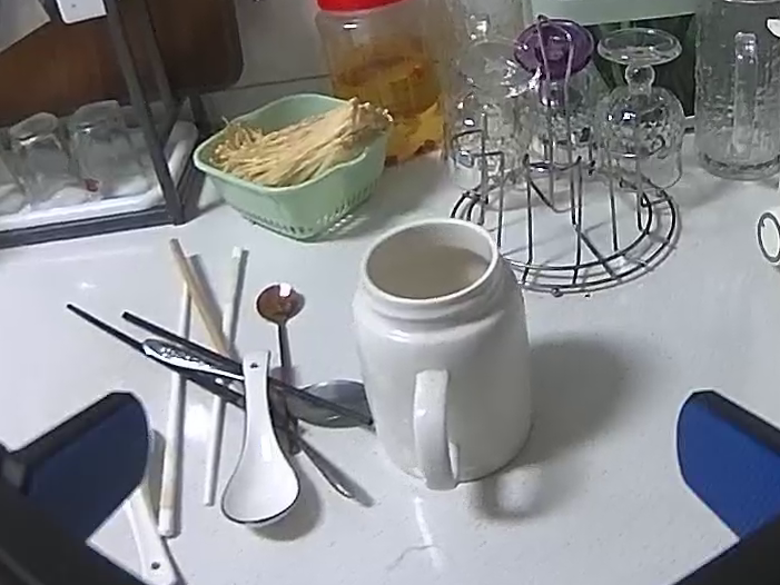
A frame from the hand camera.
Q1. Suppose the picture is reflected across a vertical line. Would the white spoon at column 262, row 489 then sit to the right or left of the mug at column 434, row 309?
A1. right

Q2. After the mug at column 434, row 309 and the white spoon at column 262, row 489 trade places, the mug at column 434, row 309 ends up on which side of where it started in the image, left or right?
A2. left

